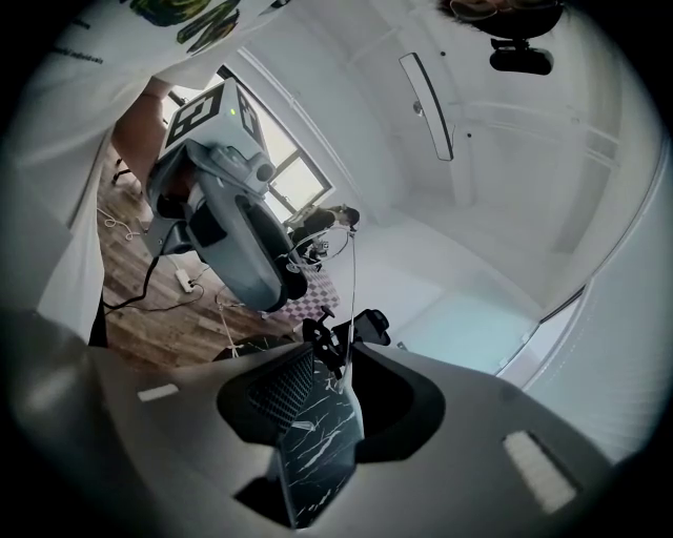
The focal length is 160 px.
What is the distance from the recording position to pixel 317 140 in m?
2.446

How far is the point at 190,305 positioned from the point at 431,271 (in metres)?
2.824

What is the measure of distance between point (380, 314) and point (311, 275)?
920 millimetres

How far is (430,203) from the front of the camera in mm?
2759

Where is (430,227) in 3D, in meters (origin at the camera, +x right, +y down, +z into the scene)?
(1.634, -0.677, 2.471)

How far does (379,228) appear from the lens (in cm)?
319.5

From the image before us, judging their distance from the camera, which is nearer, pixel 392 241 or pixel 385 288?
pixel 385 288

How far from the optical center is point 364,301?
2.351 meters

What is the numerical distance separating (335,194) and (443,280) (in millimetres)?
2506

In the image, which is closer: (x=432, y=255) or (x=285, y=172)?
(x=432, y=255)

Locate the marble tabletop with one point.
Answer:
(317,473)

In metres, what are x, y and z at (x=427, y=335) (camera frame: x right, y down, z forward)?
(1.050, 0.794, 1.596)

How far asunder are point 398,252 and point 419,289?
31.33 inches

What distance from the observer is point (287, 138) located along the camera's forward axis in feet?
7.913

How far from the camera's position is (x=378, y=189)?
9.906ft

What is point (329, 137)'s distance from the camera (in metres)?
2.272

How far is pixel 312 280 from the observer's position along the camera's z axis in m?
1.801

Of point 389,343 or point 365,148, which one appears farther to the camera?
point 365,148
